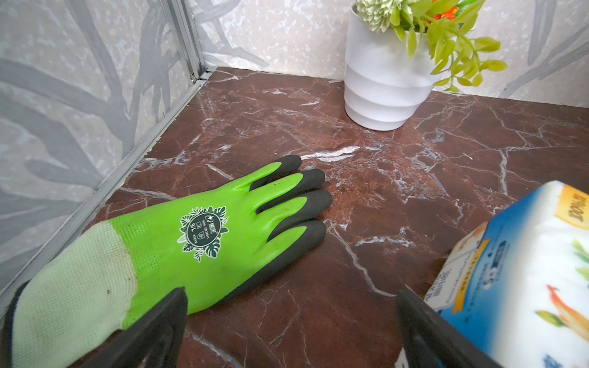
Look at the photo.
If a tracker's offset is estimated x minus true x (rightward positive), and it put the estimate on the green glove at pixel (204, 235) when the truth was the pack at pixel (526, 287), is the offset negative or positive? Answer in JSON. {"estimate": "negative"}
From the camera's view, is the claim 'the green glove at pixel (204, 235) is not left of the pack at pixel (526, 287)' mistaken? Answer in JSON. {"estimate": "yes"}
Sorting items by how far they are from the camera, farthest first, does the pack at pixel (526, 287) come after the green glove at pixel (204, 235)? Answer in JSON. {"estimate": "yes"}
